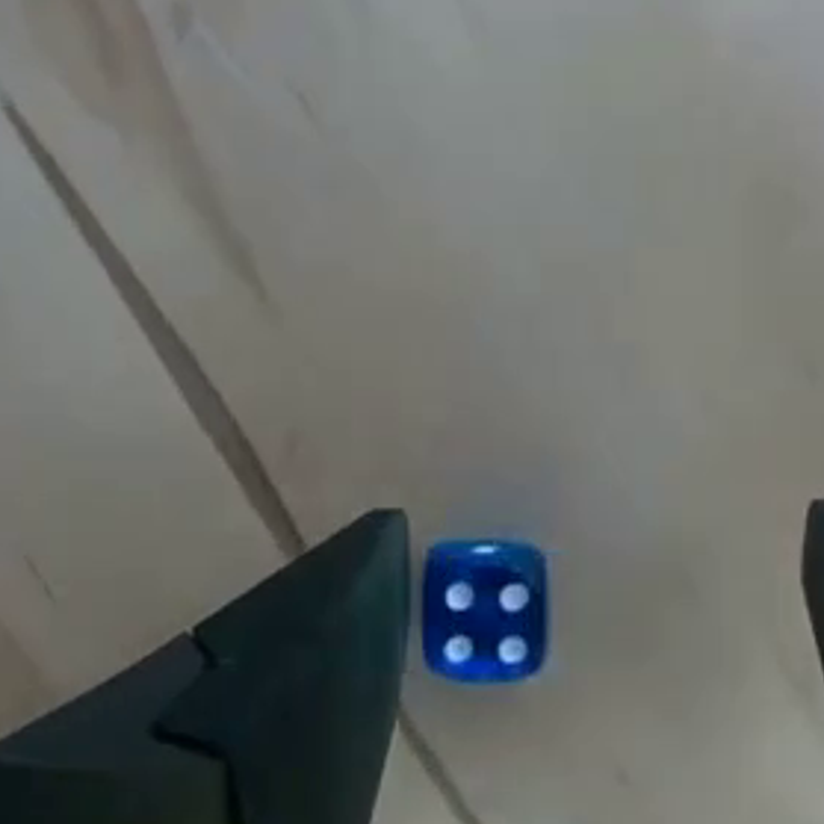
### Confirm or deny: the small blue die is wider than 2.6 centimetres.
no

### What's the camera depth reading for the small blue die? (Unit: cm)
around 10.6 centimetres

